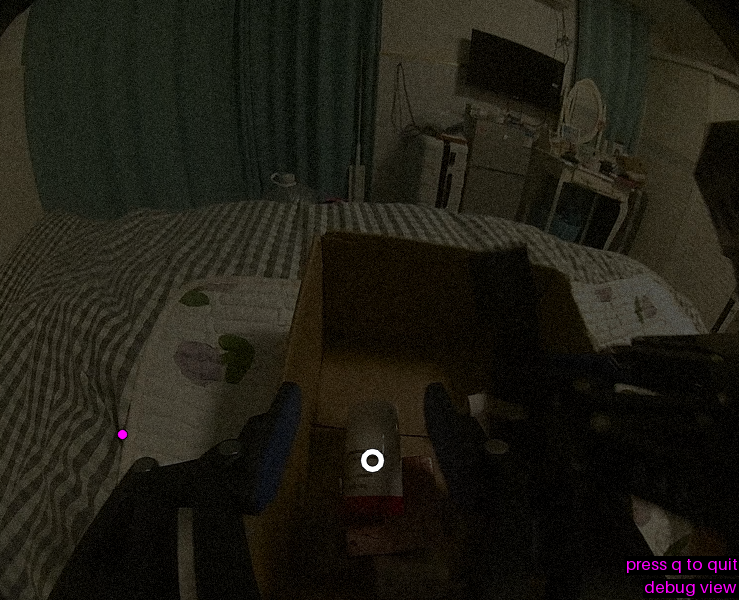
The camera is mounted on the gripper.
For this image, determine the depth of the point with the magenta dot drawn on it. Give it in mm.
147
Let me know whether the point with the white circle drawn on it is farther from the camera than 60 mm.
yes
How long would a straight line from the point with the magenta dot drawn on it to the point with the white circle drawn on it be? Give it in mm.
180
